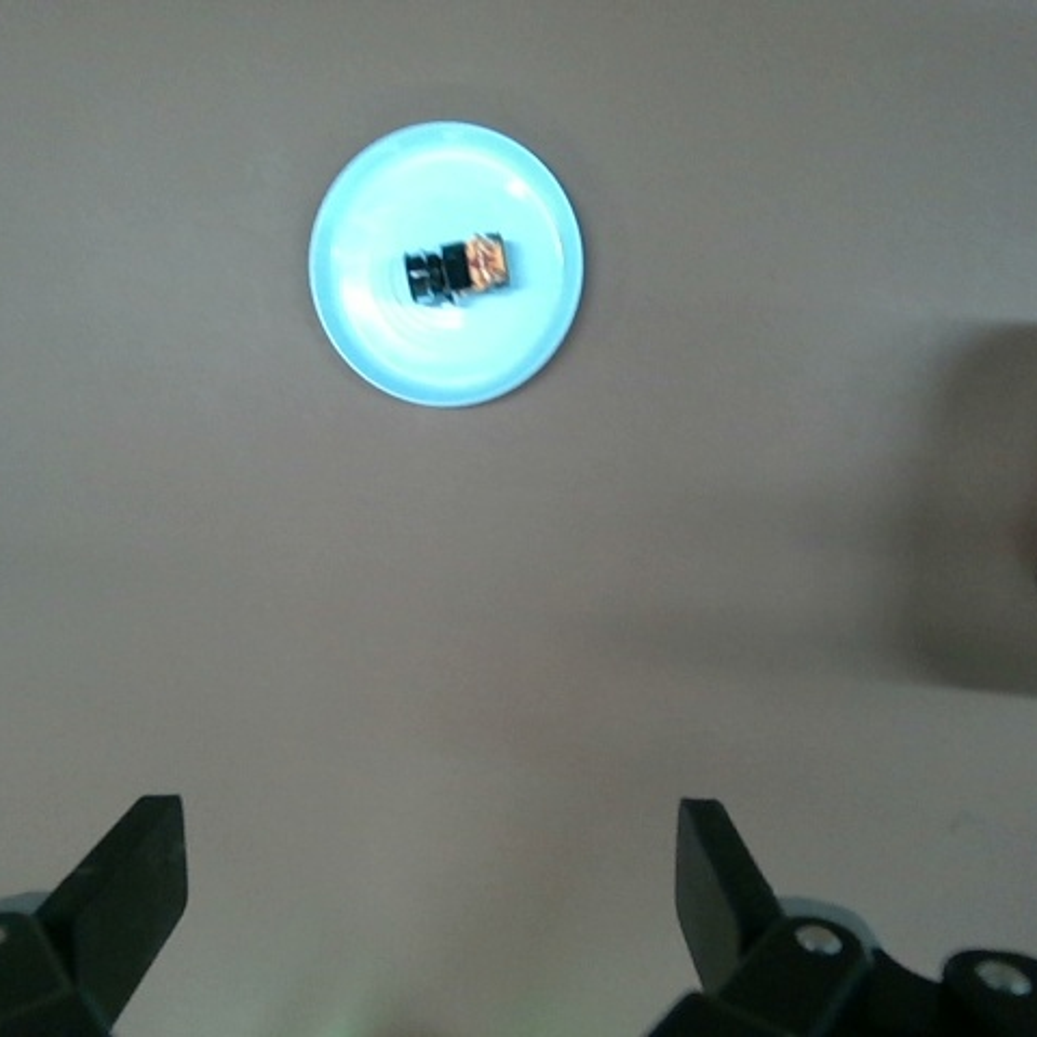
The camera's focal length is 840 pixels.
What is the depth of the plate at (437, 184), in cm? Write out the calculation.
Real size: about 18.5 cm
Opposite edges: (446, 124), (446, 405)
Size in pixels = 405 - 124 = 281 px
Depth = focal length * real size / size in pixels = 840 * 18.5 / 281 = 55.3 cm
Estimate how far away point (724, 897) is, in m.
0.119
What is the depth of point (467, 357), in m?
0.586
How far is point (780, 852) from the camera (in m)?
0.631
